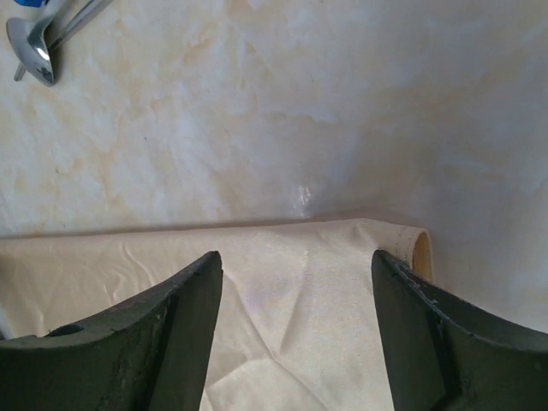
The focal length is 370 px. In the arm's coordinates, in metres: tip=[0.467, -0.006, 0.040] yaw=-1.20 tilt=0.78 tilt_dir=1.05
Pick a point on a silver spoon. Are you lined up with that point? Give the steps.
Silver spoon: pixel (25, 32)
Spot straight below the gripper: (318, 244)
Offset right in the picture ~ -0.195 m
Offset up in the picture ~ 0.099 m
Picture right, in the arm's axes = (cos(yaw), sin(yaw)) = (cos(-1.20), sin(-1.20)) = (0.362, -0.932)
Picture up, in the arm's axes = (-sin(yaw), cos(yaw)) = (0.932, 0.362)
Move = offset right * picture right + offset up * picture up = -0.195 * (0.362, -0.932) + 0.099 * (0.932, 0.362) = (0.022, 0.218) m
New position = tip + move = (0.467, -0.006) + (0.022, 0.218) = (0.489, 0.212) m
Distance to move = sqrt(0.022**2 + 0.218**2) = 0.219 m
Lined up (within 0.02 m)? 0.219 >= 0.02, so no
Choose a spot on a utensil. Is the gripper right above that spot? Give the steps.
Utensil: pixel (86, 17)
Spot straight below the gripper: (318, 244)
Offset right in the picture ~ -0.144 m
Offset up in the picture ~ 0.104 m
Picture right, in the arm's axes = (cos(yaw), sin(yaw)) = (cos(-1.20), sin(-1.20)) = (0.362, -0.932)
Picture up, in the arm's axes = (-sin(yaw), cos(yaw)) = (0.932, 0.362)
Move = offset right * picture right + offset up * picture up = -0.144 * (0.362, -0.932) + 0.104 * (0.932, 0.362) = (0.045, 0.172) m
New position = tip + move = (0.467, -0.006) + (0.045, 0.172) = (0.512, 0.166) m
Distance to move = sqrt(0.045**2 + 0.172**2) = 0.178 m
Lined up (within 0.02 m)? 0.178 >= 0.02, so no
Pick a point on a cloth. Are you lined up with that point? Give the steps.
Cloth: pixel (297, 360)
Spot straight below the gripper: (318, 244)
Offset right in the picture ~ -0.015 m
Offset up in the picture ~ -0.071 m
Picture right, in the arm's axes = (cos(yaw), sin(yaw)) = (cos(-1.20), sin(-1.20)) = (0.362, -0.932)
Picture up, in the arm's axes = (-sin(yaw), cos(yaw)) = (0.932, 0.362)
Move = offset right * picture right + offset up * picture up = -0.015 * (0.362, -0.932) + (-0.071) * (0.932, 0.362) = (-0.072, -0.012) m
New position = tip + move = (0.467, -0.006) + (-0.072, -0.012) = (0.395, -0.018) m
Distance to move = sqrt((-0.072)**2 + (-0.012)**2) = 0.073 m
Lined up (within 0.02 m)? 0.073 >= 0.02, so no
